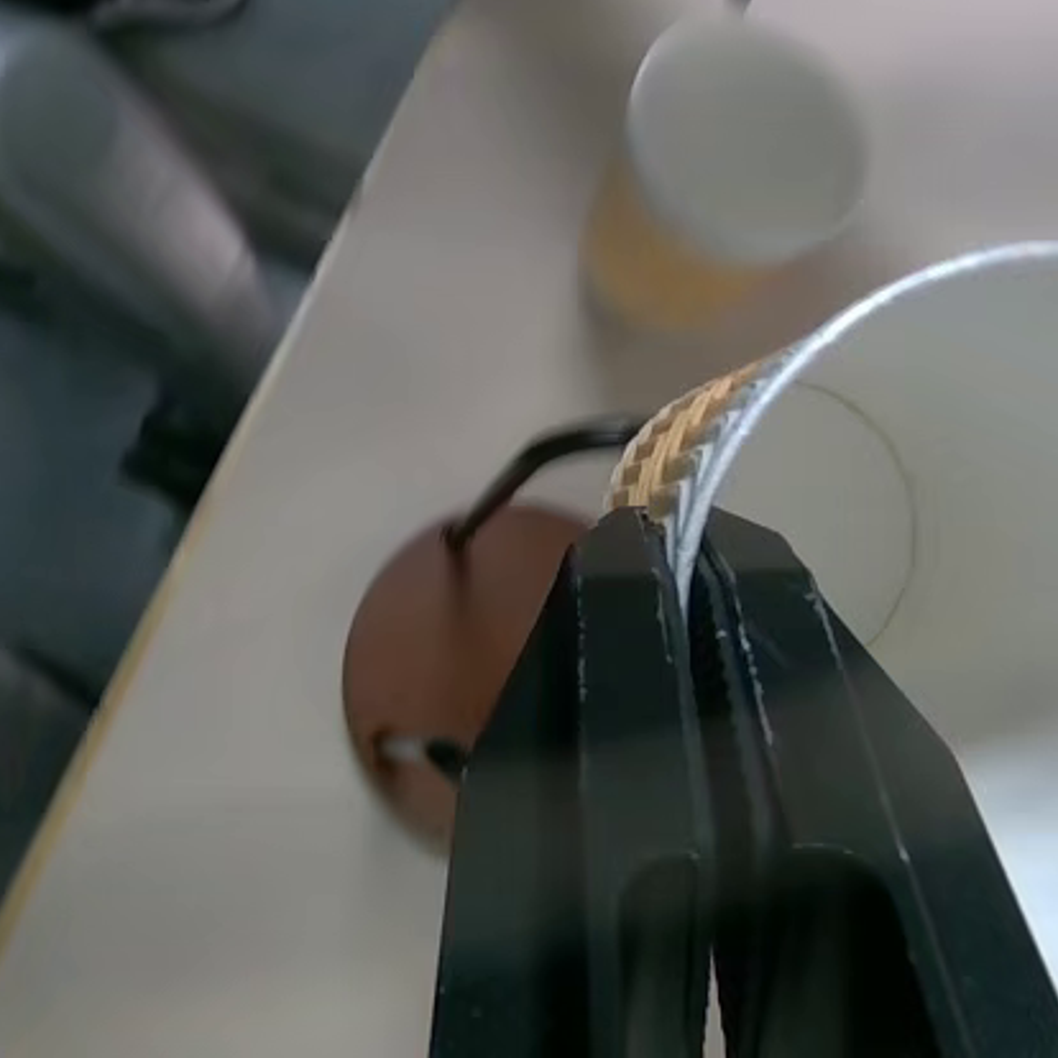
(1) real length of the paper cup seen at (x=727, y=106) (centimetres)? A rough figure will do. Write numbers in words.
Solution: Ten centimetres.
(2) Looking at the paper cup seen at (x=727, y=106), how wide is it (centimetres)? A rough figure will do. Write numbers in words.
Solution: Seven centimetres.
